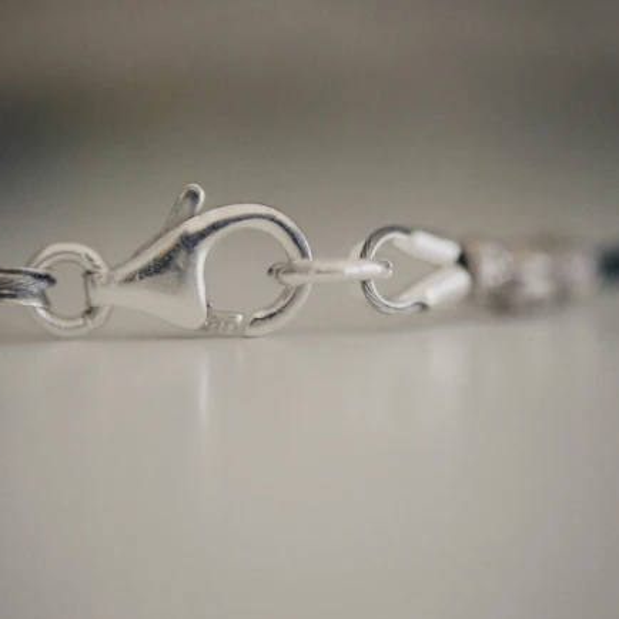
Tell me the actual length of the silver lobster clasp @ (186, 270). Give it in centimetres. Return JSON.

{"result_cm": 1.2}

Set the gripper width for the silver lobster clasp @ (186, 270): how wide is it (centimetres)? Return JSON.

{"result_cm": 0.8}

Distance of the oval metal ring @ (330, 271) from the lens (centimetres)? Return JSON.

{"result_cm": 8.4}

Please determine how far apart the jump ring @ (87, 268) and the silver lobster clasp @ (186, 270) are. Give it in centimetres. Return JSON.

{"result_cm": 0.6}

